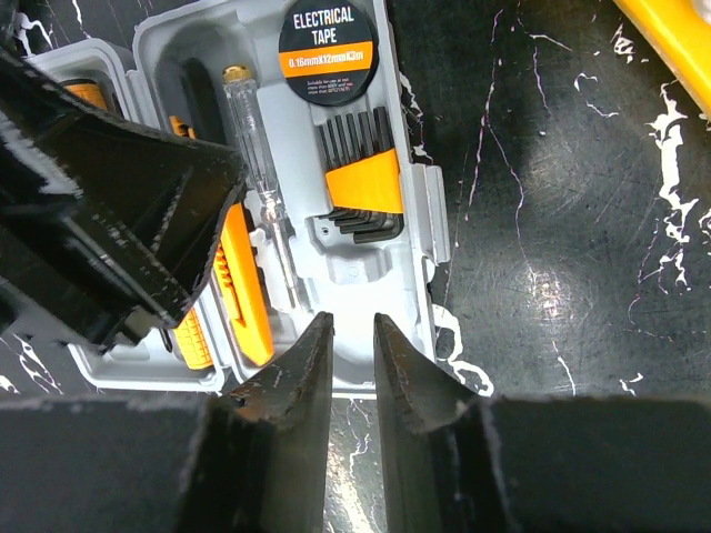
pixel <330, 106> camera depth: 19 centimeters.
estimated 3D distance, pixel <330, 106> to pixel <239, 341>: 14 centimeters.
nearer the camera, pixel <432, 413> or pixel <512, 223>: Pixel <432, 413>.
pixel <239, 341> depth: 25 centimeters.
